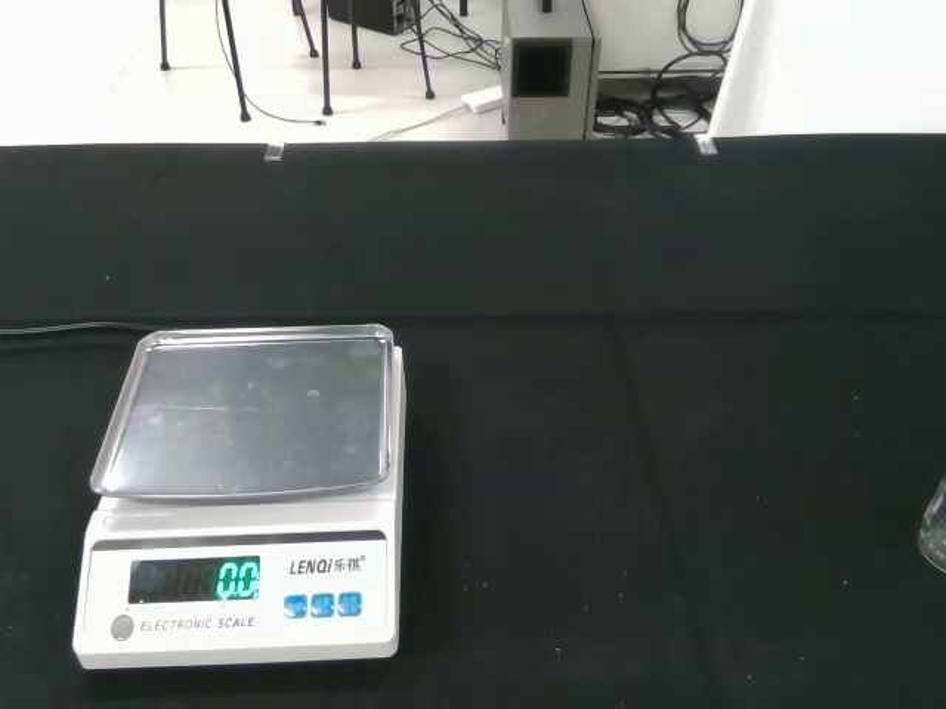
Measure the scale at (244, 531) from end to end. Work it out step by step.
Real size ≈ 18.6 cm
Edges: (100, 501), (401, 492)
Apparent size = √((401 - 100)² + (501 - 492)²) = 301 px
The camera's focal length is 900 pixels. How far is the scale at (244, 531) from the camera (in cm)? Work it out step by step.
Depth = focal length · real size / apparent size = 900 · 18.6 / 301 = 55.6 cm
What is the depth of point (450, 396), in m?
0.736
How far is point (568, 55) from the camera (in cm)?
234.9
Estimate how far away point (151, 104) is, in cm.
295.7
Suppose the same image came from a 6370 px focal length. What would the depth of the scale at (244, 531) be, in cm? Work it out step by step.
Depth = focal length · real size / apparent size = 6370 · 18.6 / 301 = 393.6 cm
